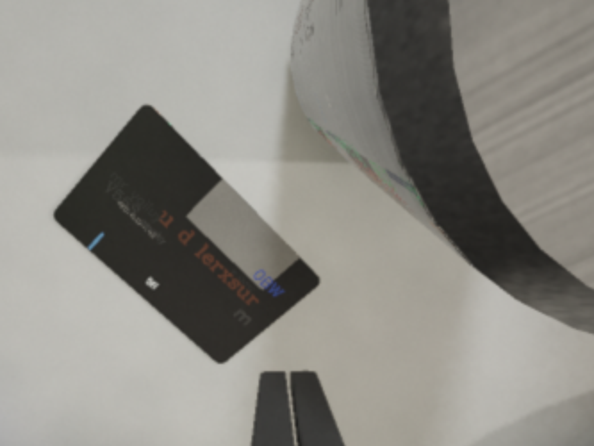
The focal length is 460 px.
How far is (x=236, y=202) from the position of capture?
158mm

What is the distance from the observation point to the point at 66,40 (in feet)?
0.47

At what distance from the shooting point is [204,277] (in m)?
0.16

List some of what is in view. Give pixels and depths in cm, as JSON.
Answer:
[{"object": "card", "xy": [184, 238], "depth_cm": 16.0}, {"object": "can", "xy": [577, 84], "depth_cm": 3.5}]

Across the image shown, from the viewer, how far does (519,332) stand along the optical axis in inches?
7.05

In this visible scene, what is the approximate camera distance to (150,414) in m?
0.18

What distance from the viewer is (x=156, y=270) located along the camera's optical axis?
162 mm

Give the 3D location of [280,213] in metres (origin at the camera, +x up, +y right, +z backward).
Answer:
(0.003, -0.007, -0.161)

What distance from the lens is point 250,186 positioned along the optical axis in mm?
158

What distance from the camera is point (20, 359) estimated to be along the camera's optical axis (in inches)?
6.66

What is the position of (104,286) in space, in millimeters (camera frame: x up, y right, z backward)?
(-23, -73, -163)
